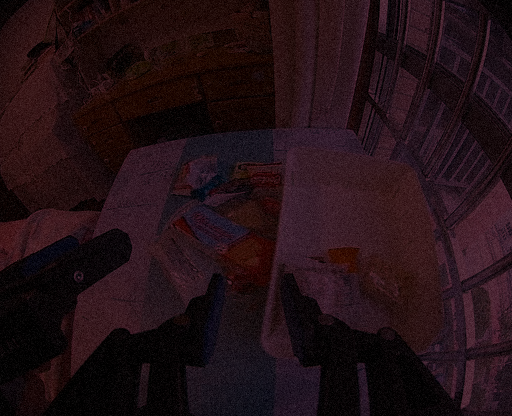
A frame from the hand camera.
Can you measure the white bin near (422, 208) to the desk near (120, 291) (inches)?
Approximately 22.3 inches
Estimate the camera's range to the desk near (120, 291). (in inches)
Approximately 12.8 inches
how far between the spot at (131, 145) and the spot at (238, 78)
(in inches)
Approximately 29.5 inches
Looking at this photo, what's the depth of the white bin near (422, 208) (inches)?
Approximately 10.9 inches
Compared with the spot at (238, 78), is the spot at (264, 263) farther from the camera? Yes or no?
No
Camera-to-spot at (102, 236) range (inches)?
Approximately 3.3 inches
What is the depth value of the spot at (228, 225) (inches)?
Approximately 12.2 inches
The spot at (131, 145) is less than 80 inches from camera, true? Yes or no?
Yes
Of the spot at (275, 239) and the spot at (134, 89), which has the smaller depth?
The spot at (275, 239)
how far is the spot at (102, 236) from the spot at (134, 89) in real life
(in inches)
Approximately 41.5 inches
